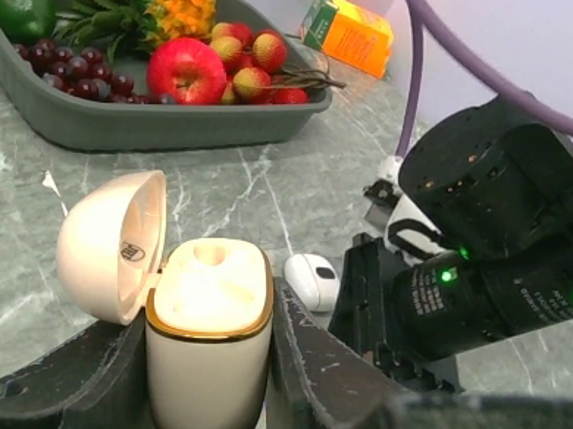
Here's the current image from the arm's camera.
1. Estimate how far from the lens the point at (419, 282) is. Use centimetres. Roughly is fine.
About 33 cm.
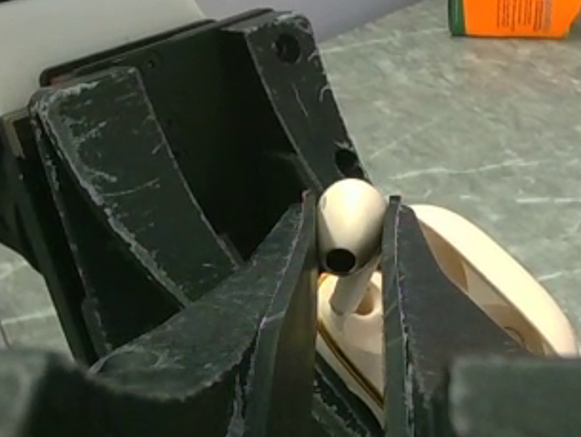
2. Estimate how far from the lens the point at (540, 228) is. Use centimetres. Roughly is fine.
About 54 cm.
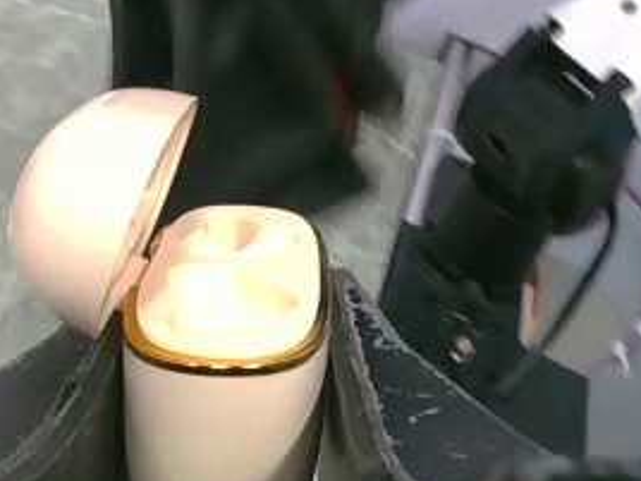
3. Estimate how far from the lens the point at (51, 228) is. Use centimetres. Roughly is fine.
About 10 cm.
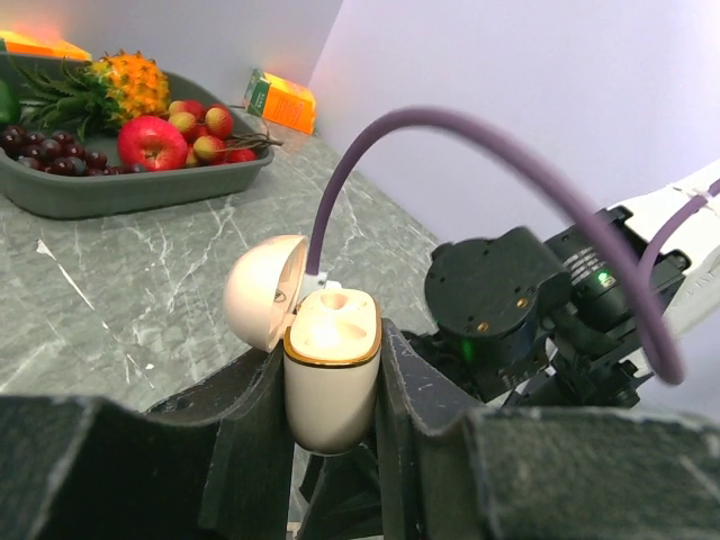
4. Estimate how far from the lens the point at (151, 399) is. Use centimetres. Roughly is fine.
About 35 cm.
